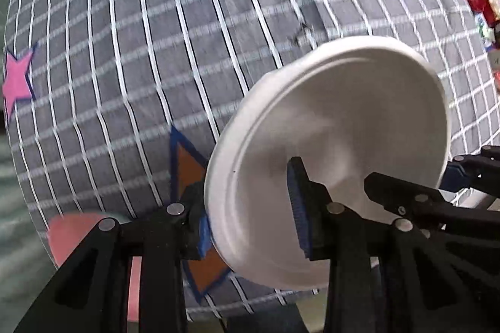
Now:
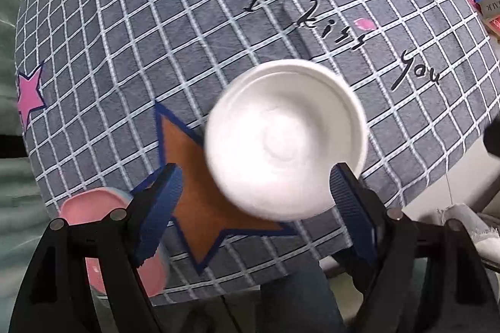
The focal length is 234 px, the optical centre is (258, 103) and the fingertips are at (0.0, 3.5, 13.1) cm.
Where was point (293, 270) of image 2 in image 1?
[290, 303]
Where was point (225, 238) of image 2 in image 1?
[230, 272]
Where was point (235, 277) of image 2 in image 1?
[235, 306]
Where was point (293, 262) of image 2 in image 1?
[293, 296]
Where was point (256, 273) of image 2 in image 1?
[256, 304]
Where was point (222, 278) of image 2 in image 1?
[221, 306]
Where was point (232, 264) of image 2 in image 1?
[234, 294]
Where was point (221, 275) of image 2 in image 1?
[221, 303]
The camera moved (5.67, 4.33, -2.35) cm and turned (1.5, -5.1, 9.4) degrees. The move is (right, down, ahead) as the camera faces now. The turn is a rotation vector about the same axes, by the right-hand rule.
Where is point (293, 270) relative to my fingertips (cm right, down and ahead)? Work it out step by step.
In image 1: (290, 303)
Lens distortion: too large to triangulate
Depth by eye ≈ 21.8 cm
Right of the camera ≈ 4.0 cm
Down from the camera ≈ 19.4 cm
Offset = (right, down, depth) - fingertips = (4.0, 19.4, 21.8) - (0.0, 3.5, 13.1) = (4.0, 15.9, 8.7) cm
Between the fingers? no
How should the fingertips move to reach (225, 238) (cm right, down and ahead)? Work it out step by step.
In image 1: (230, 272)
Lens distortion: too large to triangulate
Depth by eye ≈ 22.3 cm
Right of the camera ≈ -3.6 cm
Down from the camera ≈ 14.8 cm
Offset = (right, down, depth) - fingertips = (-3.6, 14.8, 22.3) - (0.0, 3.5, 13.1) = (-3.6, 11.3, 9.2) cm
Between the fingers? no
